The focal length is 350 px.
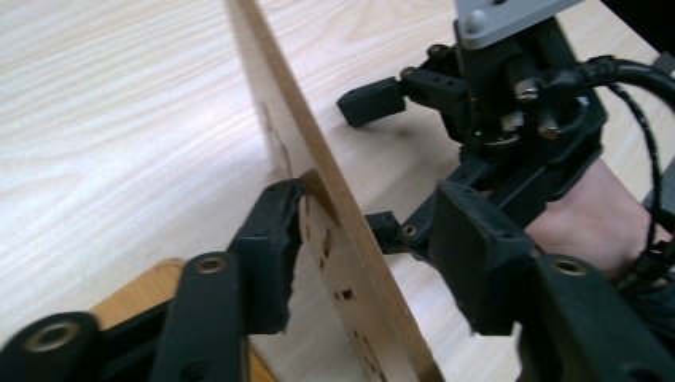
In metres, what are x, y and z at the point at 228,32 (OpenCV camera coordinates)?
(-0.076, -0.111, 0.242)

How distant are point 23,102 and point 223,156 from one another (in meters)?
0.11

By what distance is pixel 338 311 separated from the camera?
0.18 meters

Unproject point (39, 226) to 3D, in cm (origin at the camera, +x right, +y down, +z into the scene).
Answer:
(-14.7, 1.8, 16.9)

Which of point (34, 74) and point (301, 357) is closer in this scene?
point (301, 357)

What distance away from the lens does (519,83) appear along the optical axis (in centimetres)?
11.7

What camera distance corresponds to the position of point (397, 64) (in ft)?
0.88

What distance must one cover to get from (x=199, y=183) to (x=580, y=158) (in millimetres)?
186

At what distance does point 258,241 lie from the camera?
73 millimetres

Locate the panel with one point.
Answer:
(333, 239)

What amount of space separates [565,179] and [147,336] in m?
0.15

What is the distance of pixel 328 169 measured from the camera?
0.08m

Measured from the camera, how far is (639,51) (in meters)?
0.36

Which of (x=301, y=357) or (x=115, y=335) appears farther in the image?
(x=301, y=357)

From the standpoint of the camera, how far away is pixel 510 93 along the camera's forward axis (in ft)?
0.43

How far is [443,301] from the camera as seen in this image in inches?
8.01

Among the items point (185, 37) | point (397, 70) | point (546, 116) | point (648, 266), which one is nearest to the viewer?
point (546, 116)

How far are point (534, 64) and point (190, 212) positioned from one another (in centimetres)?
17.3
